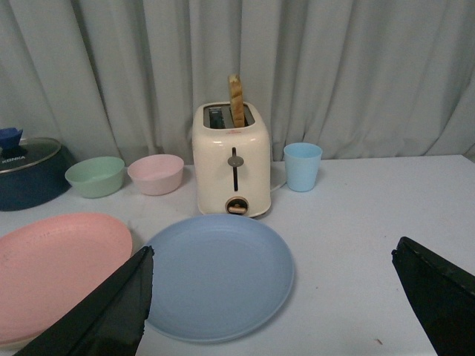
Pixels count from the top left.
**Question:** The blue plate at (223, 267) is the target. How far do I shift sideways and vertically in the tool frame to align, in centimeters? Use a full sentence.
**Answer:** It's 3.0 centimeters left and 26.2 centimeters down in the gripper's frame.

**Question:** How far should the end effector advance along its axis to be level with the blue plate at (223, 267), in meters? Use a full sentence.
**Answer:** Moving straight along its axis, the tool tip reaches the level of the blue plate at (223, 267) after 0.241 meters.

